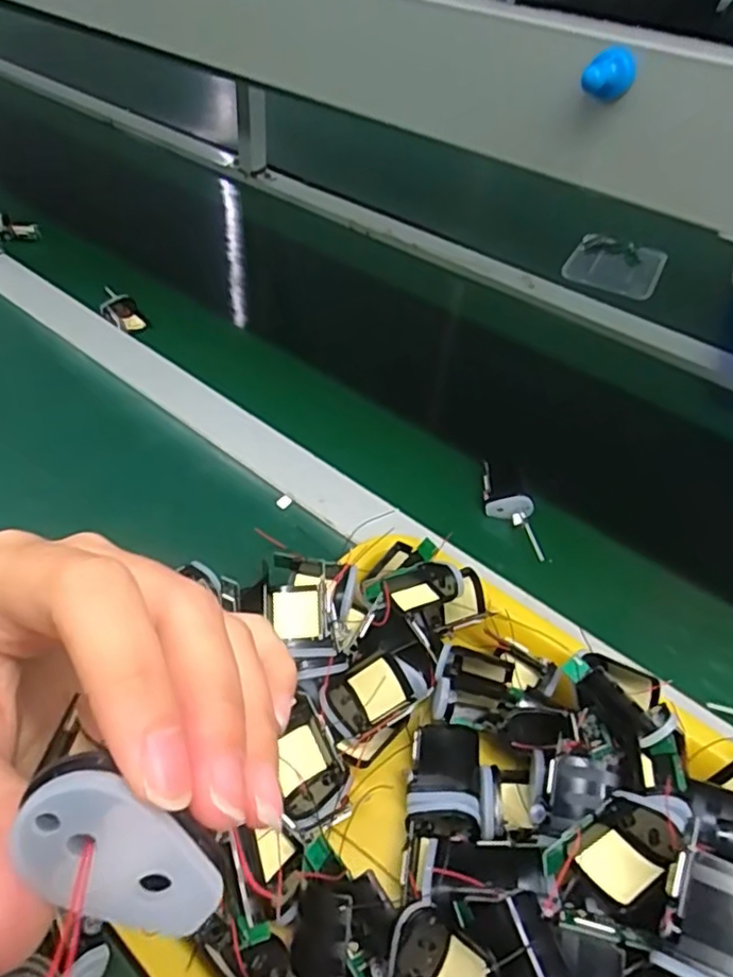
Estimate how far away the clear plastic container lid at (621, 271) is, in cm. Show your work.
Edge pixels: (569, 256), (659, 281)
Physical size ~ 12.2 cm
Size in pixels = sqrt((659 - 569)**2 + (281 - 256)**2) = 93 px
Focal length ~ 650 px
Depth = focal length * physical size / size in pixels = 650 * 12.2 / 93 = 85.3 cm
